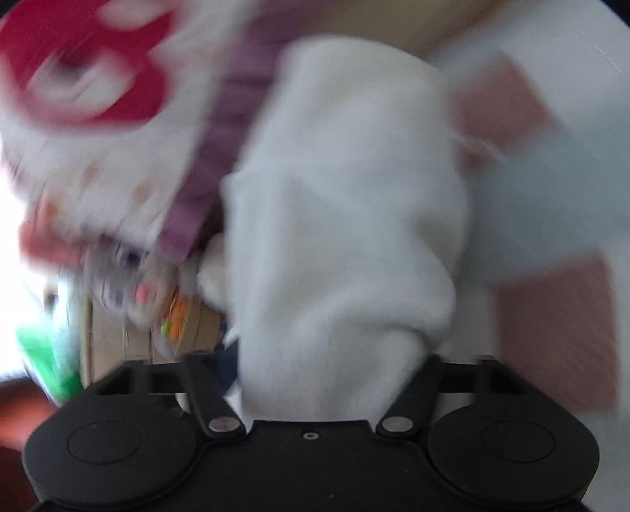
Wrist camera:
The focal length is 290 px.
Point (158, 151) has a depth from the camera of 25.2 cm.
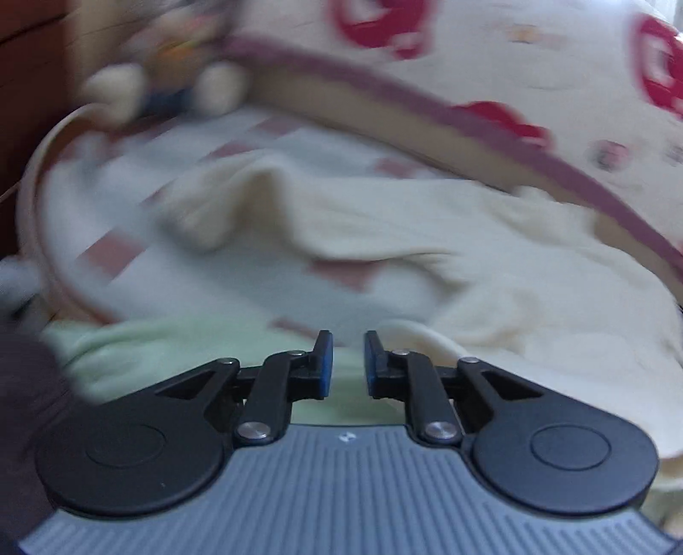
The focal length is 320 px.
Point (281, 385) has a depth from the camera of 8.3 cm.
